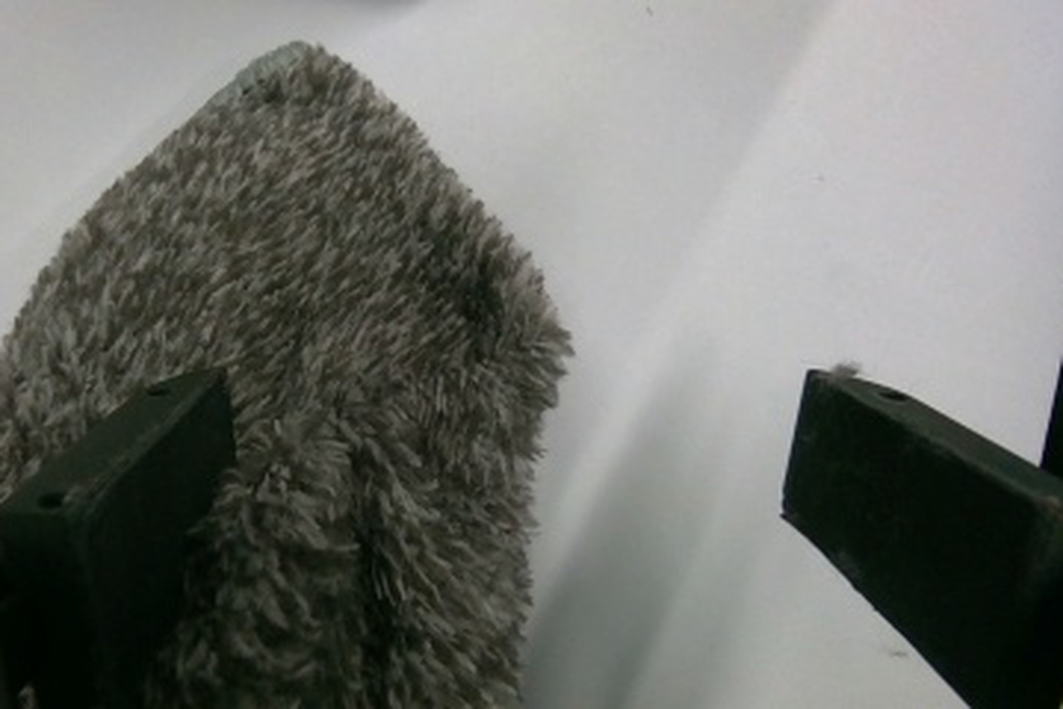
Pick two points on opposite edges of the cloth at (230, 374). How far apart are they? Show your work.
Real span ≈ 10.1 cm
Endpoints: (60, 251), (531, 593)
Span in pixels = √((531 − 60)² + (593 − 251)²) = 582 px
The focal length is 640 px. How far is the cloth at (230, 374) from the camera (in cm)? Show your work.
Depth = focal length × real span / span in pixels = 640 × 10.1 / 582 = 11.1 cm
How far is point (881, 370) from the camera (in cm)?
14.6
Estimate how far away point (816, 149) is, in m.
0.168
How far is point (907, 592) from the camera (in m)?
0.075
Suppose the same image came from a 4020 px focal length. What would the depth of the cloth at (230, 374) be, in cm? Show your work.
Depth = focal length × real span / span in pixels = 4020 × 10.1 / 582 = 69.8 cm
